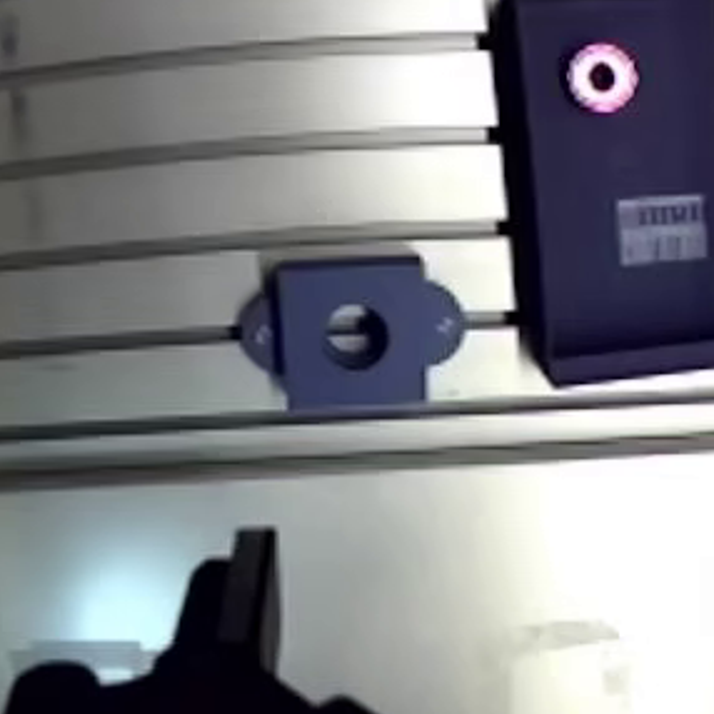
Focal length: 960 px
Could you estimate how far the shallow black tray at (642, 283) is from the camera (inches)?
approximately 19.7 in
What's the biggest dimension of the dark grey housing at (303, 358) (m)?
approximately 0.122 m
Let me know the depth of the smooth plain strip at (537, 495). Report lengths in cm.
approximately 54.2 cm
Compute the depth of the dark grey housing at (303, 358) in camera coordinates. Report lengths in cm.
approximately 49.5 cm
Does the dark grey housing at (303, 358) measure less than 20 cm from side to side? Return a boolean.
true
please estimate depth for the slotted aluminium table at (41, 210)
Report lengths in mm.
approximately 488 mm
